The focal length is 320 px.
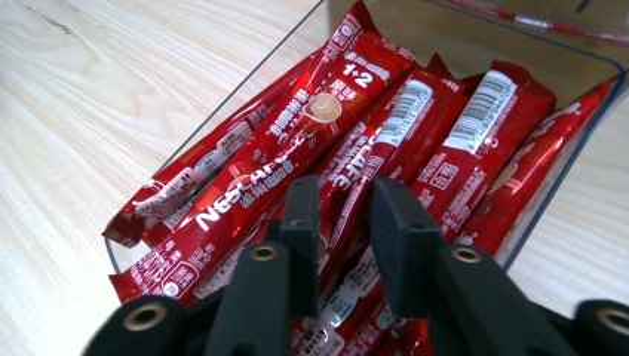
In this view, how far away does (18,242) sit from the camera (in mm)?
193

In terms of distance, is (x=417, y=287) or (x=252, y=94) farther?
(x=252, y=94)

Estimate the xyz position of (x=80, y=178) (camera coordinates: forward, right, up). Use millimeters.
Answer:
(213, -155, 0)

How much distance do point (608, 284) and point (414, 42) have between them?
0.147 m

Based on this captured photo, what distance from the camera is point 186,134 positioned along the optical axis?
0.731 ft

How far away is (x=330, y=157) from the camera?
12.6 centimetres

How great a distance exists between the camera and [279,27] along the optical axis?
0.274m

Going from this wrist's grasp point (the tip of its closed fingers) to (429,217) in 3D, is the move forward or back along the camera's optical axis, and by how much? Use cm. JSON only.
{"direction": "back", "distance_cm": 3.9}

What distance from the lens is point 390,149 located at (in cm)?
11.4

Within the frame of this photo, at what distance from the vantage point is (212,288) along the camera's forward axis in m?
0.116

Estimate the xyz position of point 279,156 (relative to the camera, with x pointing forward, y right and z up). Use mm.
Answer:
(115, -12, 8)

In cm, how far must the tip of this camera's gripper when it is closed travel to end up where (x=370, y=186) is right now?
1.3

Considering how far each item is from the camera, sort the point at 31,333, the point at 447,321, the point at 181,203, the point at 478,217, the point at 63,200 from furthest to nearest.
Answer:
the point at 63,200 > the point at 31,333 > the point at 181,203 > the point at 478,217 > the point at 447,321

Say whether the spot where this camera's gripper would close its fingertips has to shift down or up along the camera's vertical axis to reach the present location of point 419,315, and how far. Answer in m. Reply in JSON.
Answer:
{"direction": "down", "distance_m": 0.023}

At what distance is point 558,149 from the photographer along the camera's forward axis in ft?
0.331

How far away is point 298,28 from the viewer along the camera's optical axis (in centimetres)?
27.1

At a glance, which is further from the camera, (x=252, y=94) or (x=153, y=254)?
(x=252, y=94)

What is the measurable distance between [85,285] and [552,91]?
0.786 feet

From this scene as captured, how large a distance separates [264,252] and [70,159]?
0.726ft

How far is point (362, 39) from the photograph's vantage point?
0.146 m

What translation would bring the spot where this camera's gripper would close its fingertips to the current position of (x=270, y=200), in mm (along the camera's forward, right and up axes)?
(7, -25, 0)

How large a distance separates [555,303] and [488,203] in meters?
0.091

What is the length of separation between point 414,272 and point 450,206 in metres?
0.041

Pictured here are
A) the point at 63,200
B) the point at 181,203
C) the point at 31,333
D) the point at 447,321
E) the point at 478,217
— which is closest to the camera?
the point at 447,321

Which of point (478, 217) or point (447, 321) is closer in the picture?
point (447, 321)

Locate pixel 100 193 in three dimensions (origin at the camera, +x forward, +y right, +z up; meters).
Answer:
(0.205, -0.137, -0.009)

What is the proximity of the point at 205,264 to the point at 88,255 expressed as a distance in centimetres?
12.1
